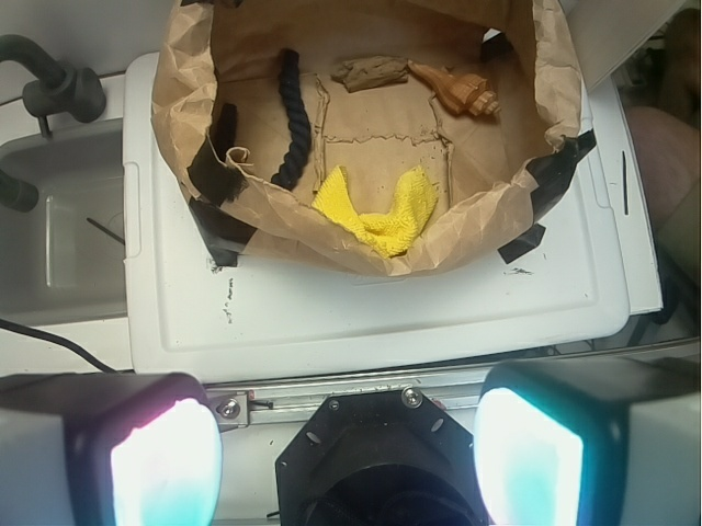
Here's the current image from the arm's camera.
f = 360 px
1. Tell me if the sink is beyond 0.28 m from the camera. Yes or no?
Yes.
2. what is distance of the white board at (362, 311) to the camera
0.29 m.
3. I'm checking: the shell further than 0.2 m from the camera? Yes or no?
Yes.
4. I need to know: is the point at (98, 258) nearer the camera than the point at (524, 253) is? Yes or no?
No.
